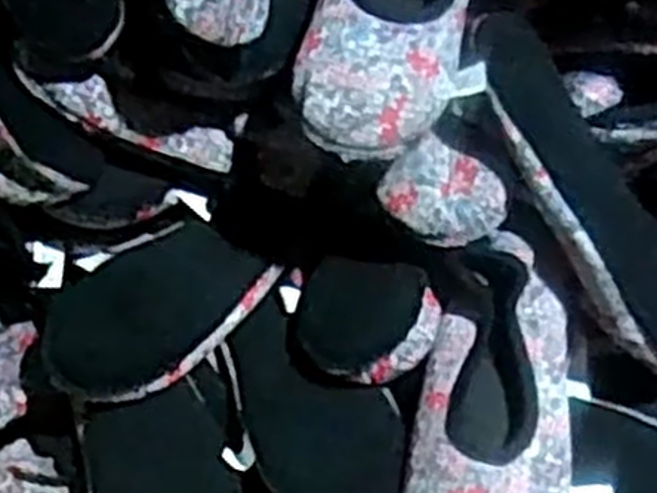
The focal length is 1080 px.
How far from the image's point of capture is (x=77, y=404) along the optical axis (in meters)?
0.75

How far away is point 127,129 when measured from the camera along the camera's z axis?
724 mm

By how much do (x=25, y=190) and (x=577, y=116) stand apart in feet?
1.21

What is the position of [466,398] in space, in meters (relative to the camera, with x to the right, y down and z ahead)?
(0.086, 0.095, 0.669)

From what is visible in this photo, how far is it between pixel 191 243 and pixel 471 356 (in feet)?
0.71

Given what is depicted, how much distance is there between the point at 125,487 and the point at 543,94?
0.38 meters

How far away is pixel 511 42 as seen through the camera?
2.352ft

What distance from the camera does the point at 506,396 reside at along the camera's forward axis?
66.8 cm

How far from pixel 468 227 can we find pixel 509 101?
0.09 meters

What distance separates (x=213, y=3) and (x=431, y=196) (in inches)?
7.41

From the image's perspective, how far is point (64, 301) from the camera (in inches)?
29.09

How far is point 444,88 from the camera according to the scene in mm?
687

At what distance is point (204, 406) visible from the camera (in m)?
0.72

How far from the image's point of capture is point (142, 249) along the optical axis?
0.76m

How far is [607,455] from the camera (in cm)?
68.9

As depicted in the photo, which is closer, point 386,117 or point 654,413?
point 386,117

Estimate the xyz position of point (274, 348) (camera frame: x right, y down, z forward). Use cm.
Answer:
(-3.7, 7.0, 73.8)

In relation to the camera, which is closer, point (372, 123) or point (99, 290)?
point (372, 123)

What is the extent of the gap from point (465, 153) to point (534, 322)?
0.438 feet

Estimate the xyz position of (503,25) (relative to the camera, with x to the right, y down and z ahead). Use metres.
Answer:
(0.116, -0.146, 0.715)
